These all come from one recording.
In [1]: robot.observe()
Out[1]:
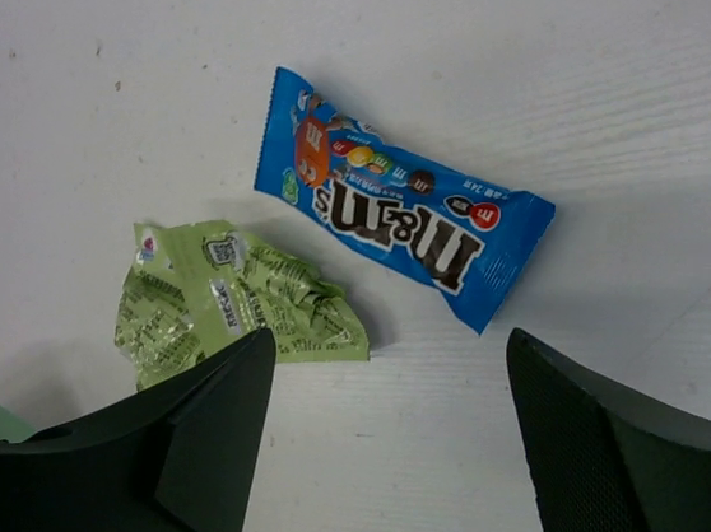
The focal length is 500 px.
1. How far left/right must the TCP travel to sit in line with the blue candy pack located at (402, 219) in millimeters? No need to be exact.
5 millimeters right.
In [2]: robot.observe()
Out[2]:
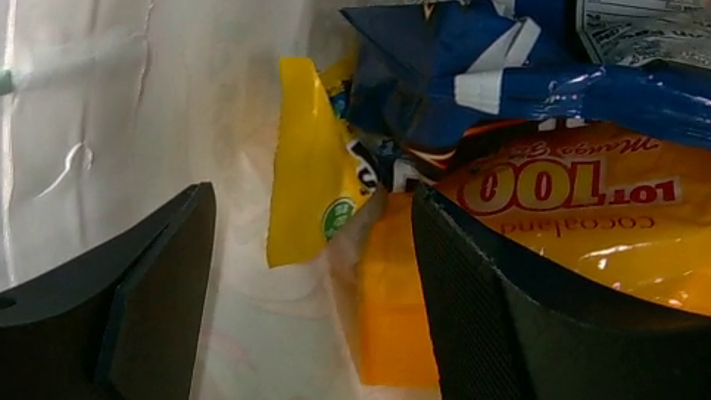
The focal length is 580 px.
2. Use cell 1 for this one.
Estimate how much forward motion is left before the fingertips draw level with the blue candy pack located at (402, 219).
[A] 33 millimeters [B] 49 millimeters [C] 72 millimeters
[C]
